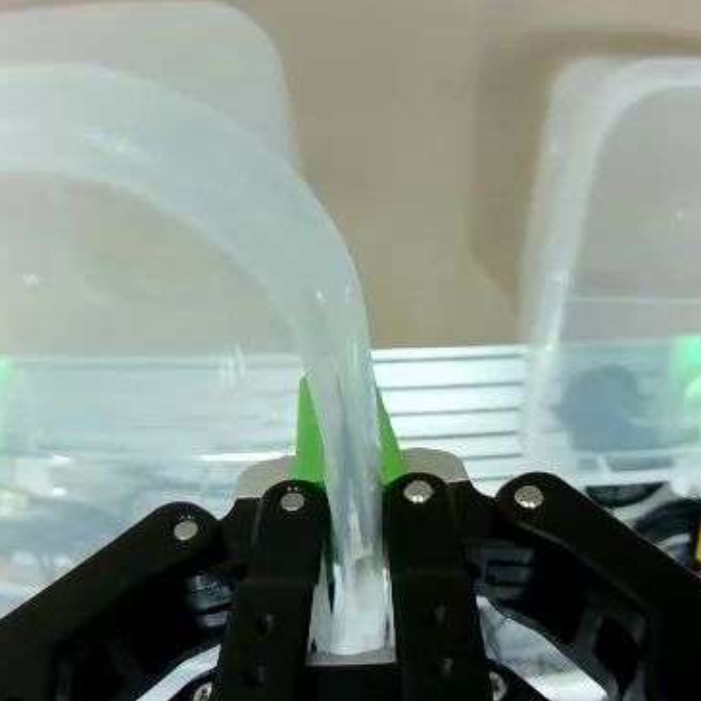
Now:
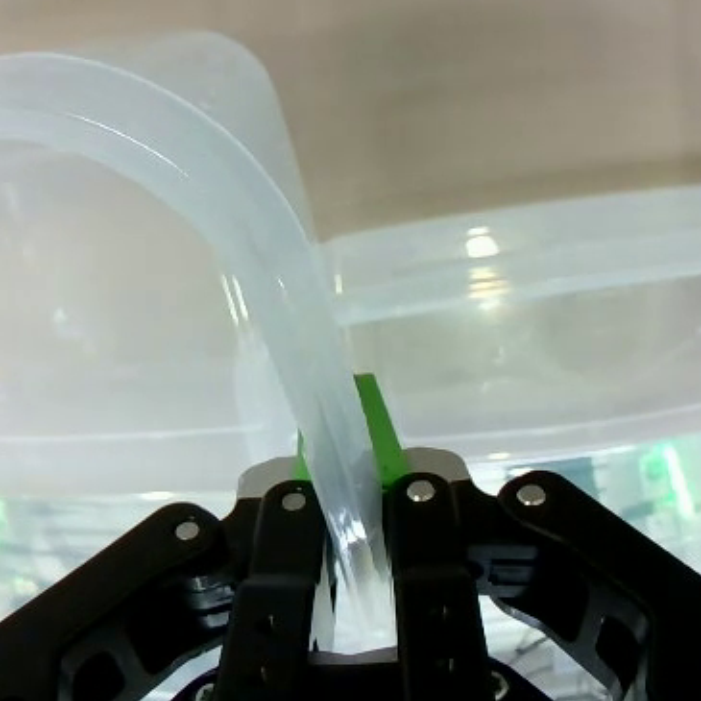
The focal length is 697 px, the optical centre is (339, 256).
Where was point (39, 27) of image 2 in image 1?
out of view
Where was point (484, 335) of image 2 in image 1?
[663, 200]
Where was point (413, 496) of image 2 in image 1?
on the gripper
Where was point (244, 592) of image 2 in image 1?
on the gripper
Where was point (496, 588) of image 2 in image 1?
on the gripper
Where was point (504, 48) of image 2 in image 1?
out of view
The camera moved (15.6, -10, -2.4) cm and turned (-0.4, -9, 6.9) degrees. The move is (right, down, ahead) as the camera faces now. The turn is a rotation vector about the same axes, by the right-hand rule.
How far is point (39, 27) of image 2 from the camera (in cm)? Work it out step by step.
In image 1: out of view, so can't triangulate
Estimated depth ≈ 29.3 cm
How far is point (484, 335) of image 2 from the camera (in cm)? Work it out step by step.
In image 1: (663, 200)
Lens distortion: too large to triangulate
Estimated depth ≈ 35.5 cm
